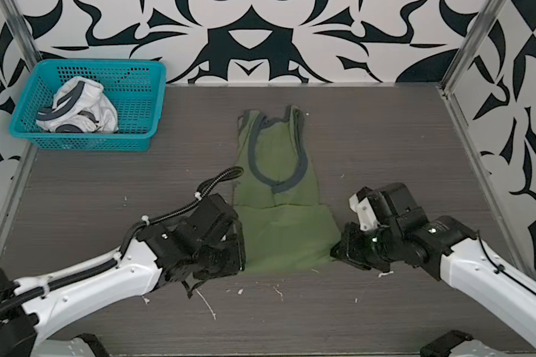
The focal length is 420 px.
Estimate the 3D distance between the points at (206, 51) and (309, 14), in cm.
29.9
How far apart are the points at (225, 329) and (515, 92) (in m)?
0.85
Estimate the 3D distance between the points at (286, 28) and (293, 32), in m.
0.02
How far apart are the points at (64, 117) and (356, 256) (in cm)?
70.9
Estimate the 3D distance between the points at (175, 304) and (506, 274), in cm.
58.6
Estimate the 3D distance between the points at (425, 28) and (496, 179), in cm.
43.2
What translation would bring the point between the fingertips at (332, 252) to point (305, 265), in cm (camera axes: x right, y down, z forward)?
-5.4, 2.3, -0.7
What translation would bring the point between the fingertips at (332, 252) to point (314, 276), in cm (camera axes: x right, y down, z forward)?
-2.3, 6.7, 5.7
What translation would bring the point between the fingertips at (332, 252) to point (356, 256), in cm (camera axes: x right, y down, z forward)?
1.8, -2.3, -10.3
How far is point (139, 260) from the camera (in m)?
0.55
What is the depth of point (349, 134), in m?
1.14
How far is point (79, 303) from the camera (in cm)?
47.4
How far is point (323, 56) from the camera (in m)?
1.21
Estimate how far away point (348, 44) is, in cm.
118.3
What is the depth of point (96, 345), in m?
0.68
